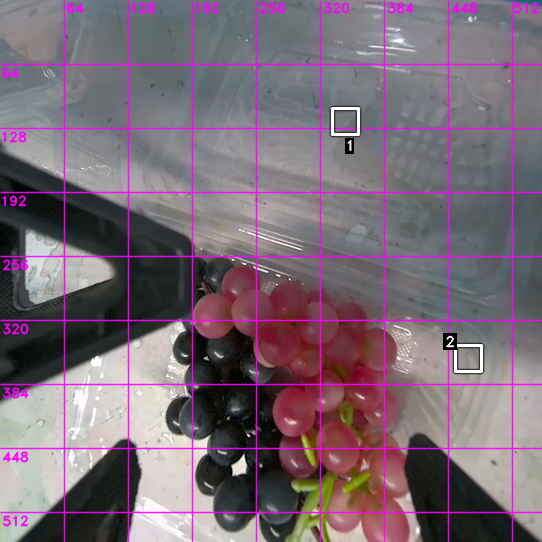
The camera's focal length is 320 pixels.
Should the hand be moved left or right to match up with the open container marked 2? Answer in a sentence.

Aligning the TCP with the open container marked 2 requires a shift to the right.

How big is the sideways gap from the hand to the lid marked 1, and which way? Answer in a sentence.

Compared with the fingertips, the lid marked 1 sits off to the side by 47 mm right.

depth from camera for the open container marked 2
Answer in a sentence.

Along the camera's viewing axis, the open container marked 2 is 166 mm out.

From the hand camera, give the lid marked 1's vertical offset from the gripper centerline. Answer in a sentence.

The up/down move of the end effector in its own frame that lines it up with the lid marked 1 is 74 mm up.

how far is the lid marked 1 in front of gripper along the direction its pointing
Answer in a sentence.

For the fingertips to be even with the lid marked 1, the arm must advance 136 mm.

